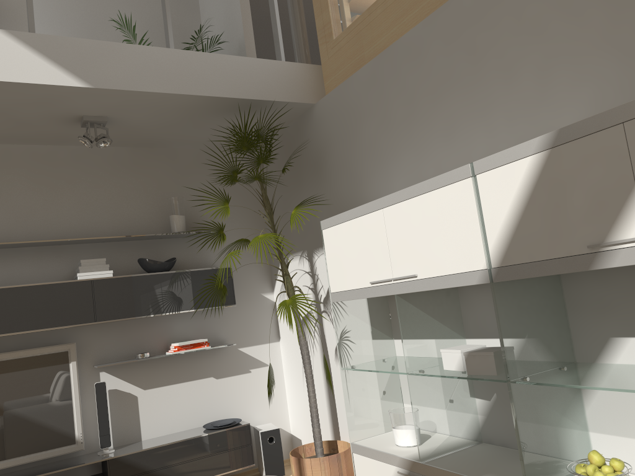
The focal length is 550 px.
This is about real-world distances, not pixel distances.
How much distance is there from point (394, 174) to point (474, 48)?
847 millimetres

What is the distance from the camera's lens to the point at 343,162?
3.68 metres

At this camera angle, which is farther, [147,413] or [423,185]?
[147,413]

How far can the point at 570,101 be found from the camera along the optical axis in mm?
2211

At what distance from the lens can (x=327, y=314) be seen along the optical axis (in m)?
3.98

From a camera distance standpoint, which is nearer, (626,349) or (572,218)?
(572,218)

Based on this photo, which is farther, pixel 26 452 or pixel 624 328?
pixel 26 452

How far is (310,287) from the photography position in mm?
4167

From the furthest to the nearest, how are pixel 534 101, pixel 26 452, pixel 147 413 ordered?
pixel 147 413, pixel 26 452, pixel 534 101

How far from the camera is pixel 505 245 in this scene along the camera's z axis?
6.69 feet

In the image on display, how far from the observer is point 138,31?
5697 mm

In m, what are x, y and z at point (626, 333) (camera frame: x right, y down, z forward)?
(1.16, 0.36, 2.07)

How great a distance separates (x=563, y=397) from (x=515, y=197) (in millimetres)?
847

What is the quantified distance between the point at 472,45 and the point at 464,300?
1.25 metres

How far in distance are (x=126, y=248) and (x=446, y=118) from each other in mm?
2635

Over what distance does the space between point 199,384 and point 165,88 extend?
2266 millimetres

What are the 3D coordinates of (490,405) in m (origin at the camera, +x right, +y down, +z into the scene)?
(0.84, 0.81, 2.68)

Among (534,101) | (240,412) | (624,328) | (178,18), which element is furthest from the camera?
(178,18)

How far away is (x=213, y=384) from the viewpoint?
437cm

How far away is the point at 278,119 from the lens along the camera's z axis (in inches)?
165

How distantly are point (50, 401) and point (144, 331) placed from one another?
778 mm

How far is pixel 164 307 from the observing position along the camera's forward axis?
13.1 feet

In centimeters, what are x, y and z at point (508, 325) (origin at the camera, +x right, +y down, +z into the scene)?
(73, 33, 210)
